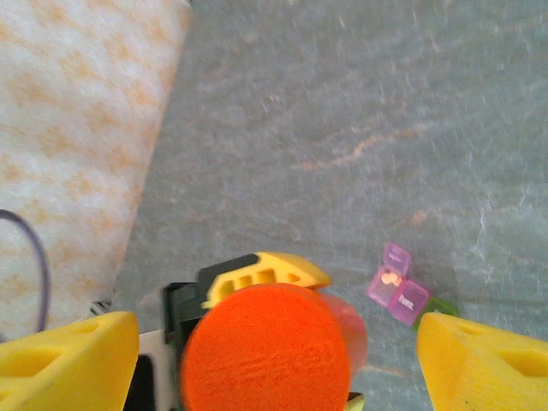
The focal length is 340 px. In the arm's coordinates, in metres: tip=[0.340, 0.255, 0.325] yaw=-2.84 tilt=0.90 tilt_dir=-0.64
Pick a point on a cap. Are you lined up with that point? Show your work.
Cap: at (266, 354)
Where the gripper would land if it went straight down: (293, 325)
Error right in the picture: about -0.008 m
Error up in the picture: about -0.009 m
Picture right, in the arm's axes = (cos(yaw), sin(yaw)) = (cos(-2.84), sin(-2.84)) = (-0.955, -0.297)
Picture up, in the arm's axes = (-sin(yaw), cos(yaw)) = (0.297, -0.955)
Move = error right * picture right + error up * picture up = -0.008 * (-0.955, -0.297) + (-0.009) * (0.297, -0.955) = (0.005, 0.011) m
New position = tip + move = (0.340, 0.255) + (0.005, 0.011) = (0.345, 0.266) m
Length of the move = sqrt(0.005^2 + 0.011^2) = 0.012 m
Lined up (within 0.02 m)? 0.012 < 0.02, so yes
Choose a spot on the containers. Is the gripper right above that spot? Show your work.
Containers: at (398, 292)
Where the gripper would land if it went straight down: (293, 325)
Error right in the picture: about -0.054 m (measured in the arm's xy plane; from this camera angle, the point appears right of the landing spot)
Error up in the picture: about 0.001 m
Picture right, in the arm's axes = (cos(yaw), sin(yaw)) = (cos(-2.84), sin(-2.84)) = (-0.955, -0.297)
Picture up, in the arm's axes = (-sin(yaw), cos(yaw)) = (0.297, -0.955)
Move = error right * picture right + error up * picture up = -0.054 * (-0.955, -0.297) + 0.001 * (0.297, -0.955) = (0.052, 0.015) m
New position = tip + move = (0.340, 0.255) + (0.052, 0.015) = (0.392, 0.270) m
Length of the move = sqrt(0.052^2 + 0.015^2) = 0.054 m
Lined up (within 0.02 m)? 0.054 >= 0.02, so no
